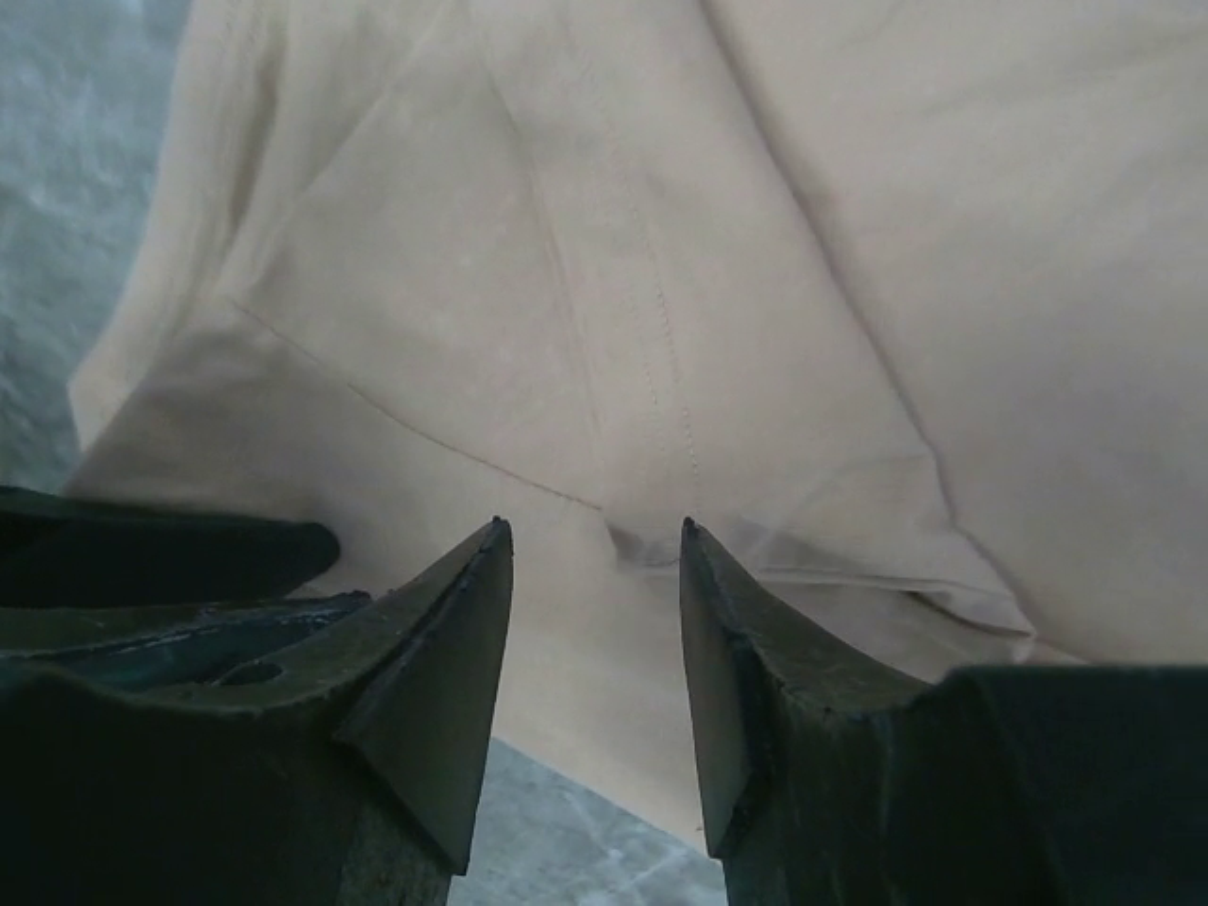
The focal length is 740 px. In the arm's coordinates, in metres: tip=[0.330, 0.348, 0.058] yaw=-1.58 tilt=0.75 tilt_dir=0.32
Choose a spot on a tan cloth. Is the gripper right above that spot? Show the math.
Tan cloth: at (593, 272)
Where the gripper would land: (642, 499)
Offset right in the image ≈ -0.013 m
Offset up in the image ≈ 0.055 m
Image right, in the arm's axes = (cos(yaw), sin(yaw)) = (cos(-1.58), sin(-1.58)) = (-0.009, -1.000)
Image up, in the arm's axes = (-sin(yaw), cos(yaw)) = (1.000, -0.009)
Move = offset right × image right + offset up × image up = -0.013 × (-0.009, -1.000) + 0.055 × (1.000, -0.009) = (0.055, 0.013) m
New position = tip + move = (0.330, 0.348) + (0.055, 0.013) = (0.385, 0.361) m
Distance to move = √(0.055² + 0.013²) = 0.057 m
Lined up (within 0.02 m)? 0.057 ≥ 0.02, so no
